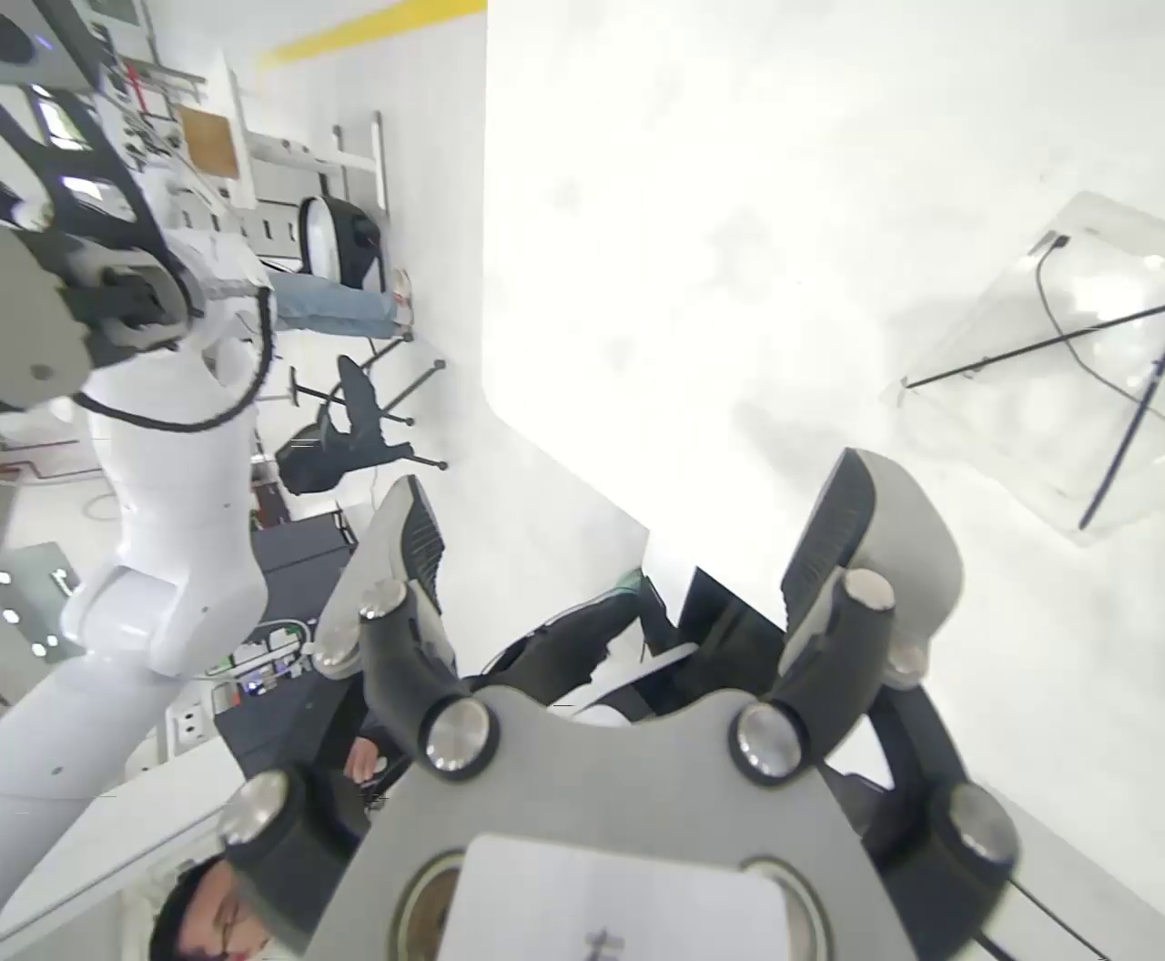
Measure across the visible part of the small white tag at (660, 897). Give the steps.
Real span ≈ 3.8 cm
Endpoints: (454, 897), (783, 897)
Span in the image = 783 − 454 = 329 px
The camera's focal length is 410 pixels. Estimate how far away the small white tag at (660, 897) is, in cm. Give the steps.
Distance = focal length × real span / span in the image = 410 × 3.8 / 329 = 4.7 cm
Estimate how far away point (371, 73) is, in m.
2.023
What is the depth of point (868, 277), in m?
0.214
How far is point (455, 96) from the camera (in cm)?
158.0
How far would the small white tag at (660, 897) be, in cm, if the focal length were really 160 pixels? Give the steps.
Distance = focal length × real span / span in the image = 160 × 3.8 / 329 = 1.8 cm
